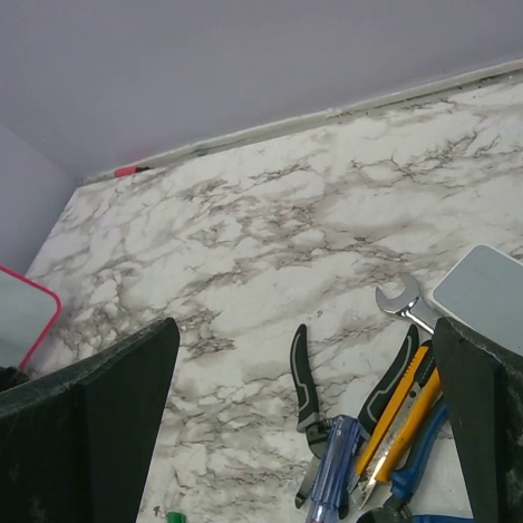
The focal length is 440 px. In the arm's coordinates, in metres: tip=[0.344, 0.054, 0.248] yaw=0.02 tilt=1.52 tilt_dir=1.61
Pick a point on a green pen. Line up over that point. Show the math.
Green pen: at (175, 519)
Going straight down, the gripper lands at: (456, 468)
Error right in the image ≈ -0.257 m
Error up in the image ≈ -0.018 m
Image right, in the arm's axes = (cos(yaw), sin(yaw)) = (cos(0.02), sin(0.02)) = (1.000, 0.020)
Image up, in the arm's axes = (-sin(yaw), cos(yaw)) = (-0.020, 1.000)
Move = error right × image right + error up × image up = -0.257 × (1.000, 0.020) + (-0.018) × (-0.020, 1.000) = (-0.257, -0.023) m
Goal = tip + move = (0.344, 0.054) + (-0.257, -0.023) = (0.087, 0.031) m
Length of the move = √((-0.257)² + (-0.023)²) = 0.258 m
Lined up before moving (within 0.02 m)? 0.258 ≥ 0.02, so no
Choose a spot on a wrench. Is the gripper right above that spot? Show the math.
Wrench: at (410, 306)
Going straight down, the gripper lands at: (456, 468)
Error right in the image ≈ -0.013 m
Error up in the image ≈ 0.137 m
Image right, in the arm's axes = (cos(yaw), sin(yaw)) = (cos(0.02), sin(0.02)) = (1.000, 0.020)
Image up, in the arm's axes = (-sin(yaw), cos(yaw)) = (-0.020, 1.000)
Move = error right × image right + error up × image up = -0.013 × (1.000, 0.020) + 0.137 × (-0.020, 1.000) = (-0.016, 0.137) m
Goal = tip + move = (0.344, 0.054) + (-0.016, 0.137) = (0.328, 0.191) m
Length of the move = √((-0.016)² + 0.137²) = 0.138 m
Lined up (within 0.02 m)? 0.138 ≥ 0.02, so no
